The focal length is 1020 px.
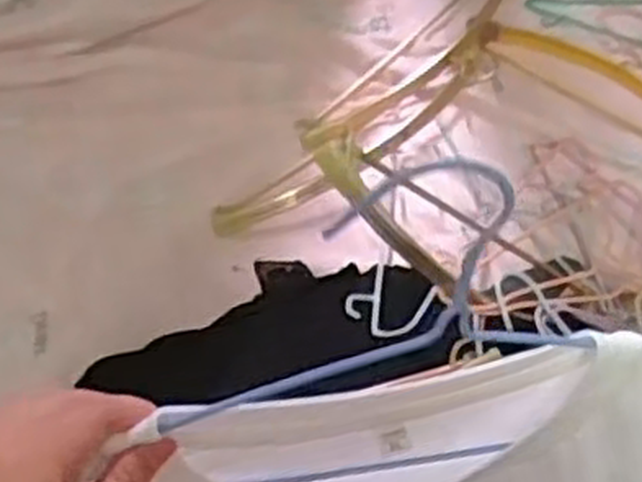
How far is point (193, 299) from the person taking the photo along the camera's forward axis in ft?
3.410

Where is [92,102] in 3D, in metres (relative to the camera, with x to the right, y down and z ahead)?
(-0.250, -0.155, 1.199)

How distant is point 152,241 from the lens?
1.078m

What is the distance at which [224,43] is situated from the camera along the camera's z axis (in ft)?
3.973

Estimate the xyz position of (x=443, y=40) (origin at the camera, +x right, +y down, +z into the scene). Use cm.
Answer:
(14.6, -23.9, 120.9)

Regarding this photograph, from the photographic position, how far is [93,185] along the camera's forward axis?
1.134m

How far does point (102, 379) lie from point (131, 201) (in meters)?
0.211

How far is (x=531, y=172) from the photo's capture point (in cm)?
111.3

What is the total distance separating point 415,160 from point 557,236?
182 millimetres

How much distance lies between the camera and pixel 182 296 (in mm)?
1041

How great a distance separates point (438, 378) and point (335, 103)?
786 millimetres

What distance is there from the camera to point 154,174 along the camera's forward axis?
112.2 centimetres

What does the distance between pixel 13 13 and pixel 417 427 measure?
0.959m

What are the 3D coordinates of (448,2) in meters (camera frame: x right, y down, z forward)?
(0.156, -0.290, 1.240)

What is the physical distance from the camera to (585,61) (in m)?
1.167

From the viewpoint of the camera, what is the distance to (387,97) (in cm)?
119.2
